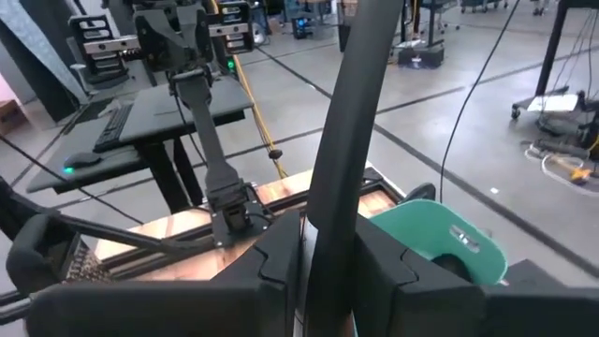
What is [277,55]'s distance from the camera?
19.666 feet

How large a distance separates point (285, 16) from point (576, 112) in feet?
19.517

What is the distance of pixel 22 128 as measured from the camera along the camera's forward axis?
4.467 m

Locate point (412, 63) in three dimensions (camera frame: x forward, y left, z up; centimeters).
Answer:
(418.5, -160.9, 148.6)

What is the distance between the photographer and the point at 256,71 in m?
5.309

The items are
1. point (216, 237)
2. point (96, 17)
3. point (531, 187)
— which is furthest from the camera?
point (531, 187)

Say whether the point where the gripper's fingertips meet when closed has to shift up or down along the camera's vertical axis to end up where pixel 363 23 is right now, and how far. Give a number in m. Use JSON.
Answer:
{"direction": "up", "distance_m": 0.054}

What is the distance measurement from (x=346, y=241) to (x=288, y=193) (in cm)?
74.1

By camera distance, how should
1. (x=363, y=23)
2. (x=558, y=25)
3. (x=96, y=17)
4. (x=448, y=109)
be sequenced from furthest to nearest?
1. (x=448, y=109)
2. (x=558, y=25)
3. (x=96, y=17)
4. (x=363, y=23)

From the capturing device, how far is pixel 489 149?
2307 millimetres

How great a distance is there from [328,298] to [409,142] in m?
2.703

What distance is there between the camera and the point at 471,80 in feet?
11.314

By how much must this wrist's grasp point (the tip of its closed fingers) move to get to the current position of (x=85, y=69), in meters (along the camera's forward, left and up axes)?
(0.190, 0.220, 0.119)

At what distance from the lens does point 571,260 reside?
1.444 meters

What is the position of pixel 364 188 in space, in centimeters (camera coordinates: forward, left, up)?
(76.3, -17.1, -4.6)

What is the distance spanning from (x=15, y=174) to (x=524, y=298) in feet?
14.517

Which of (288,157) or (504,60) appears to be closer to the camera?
(288,157)

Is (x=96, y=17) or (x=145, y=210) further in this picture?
(x=145, y=210)

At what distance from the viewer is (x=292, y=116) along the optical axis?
3476 mm

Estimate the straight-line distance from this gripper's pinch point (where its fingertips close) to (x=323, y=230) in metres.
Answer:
0.032

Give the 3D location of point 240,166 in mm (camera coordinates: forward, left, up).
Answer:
(2755, 512, 37)

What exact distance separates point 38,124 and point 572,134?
6.341 meters

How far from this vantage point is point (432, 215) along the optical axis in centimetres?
53.4

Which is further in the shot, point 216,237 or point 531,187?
point 531,187

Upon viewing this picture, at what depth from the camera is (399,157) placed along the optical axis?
2431mm

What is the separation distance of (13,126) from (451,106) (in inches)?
233.57

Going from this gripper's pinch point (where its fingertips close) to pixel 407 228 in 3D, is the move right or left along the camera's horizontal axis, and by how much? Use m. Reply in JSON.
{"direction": "right", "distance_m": 0.194}
